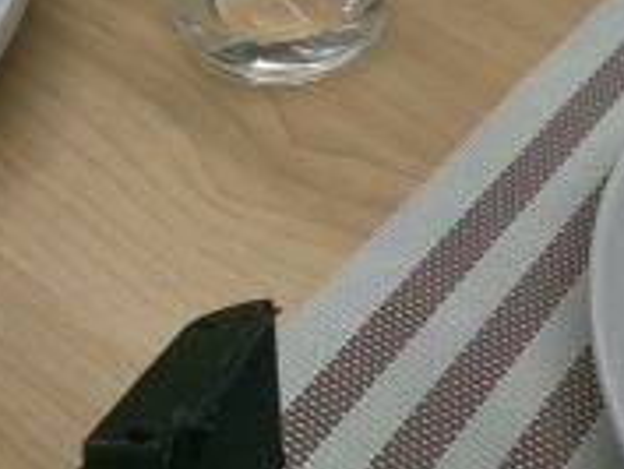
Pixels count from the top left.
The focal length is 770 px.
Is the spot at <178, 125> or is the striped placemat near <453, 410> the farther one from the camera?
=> The spot at <178, 125>
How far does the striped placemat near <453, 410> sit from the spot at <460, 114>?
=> Approx. 0.091 m
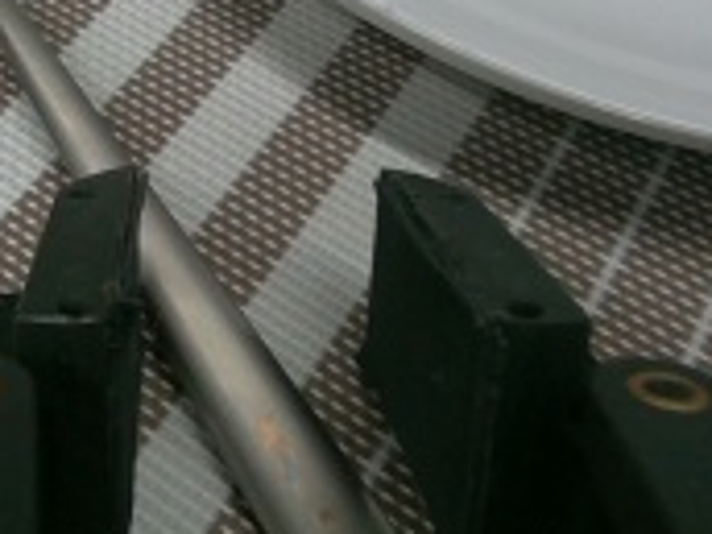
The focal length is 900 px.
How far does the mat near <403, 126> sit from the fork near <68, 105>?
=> Approx. 0.048 m
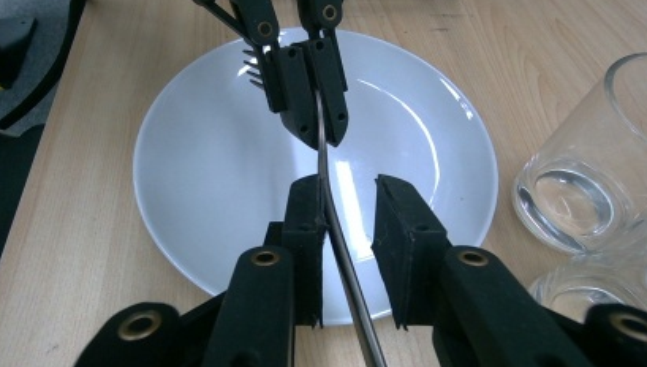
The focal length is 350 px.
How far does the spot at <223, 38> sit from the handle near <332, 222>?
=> Approx. 0.238 m
